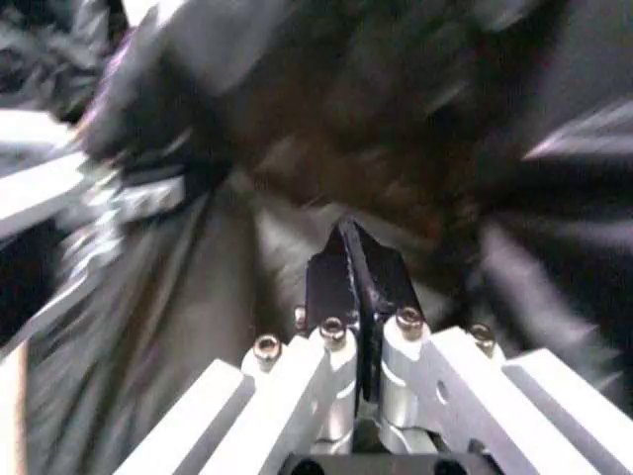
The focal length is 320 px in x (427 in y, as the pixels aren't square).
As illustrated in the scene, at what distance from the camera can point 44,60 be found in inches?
24.10

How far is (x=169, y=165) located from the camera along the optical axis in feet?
0.511

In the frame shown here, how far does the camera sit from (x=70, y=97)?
62.2 cm

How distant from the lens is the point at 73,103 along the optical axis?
62.5 cm
